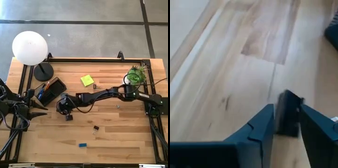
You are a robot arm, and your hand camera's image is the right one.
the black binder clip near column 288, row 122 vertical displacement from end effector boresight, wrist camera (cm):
down by 1
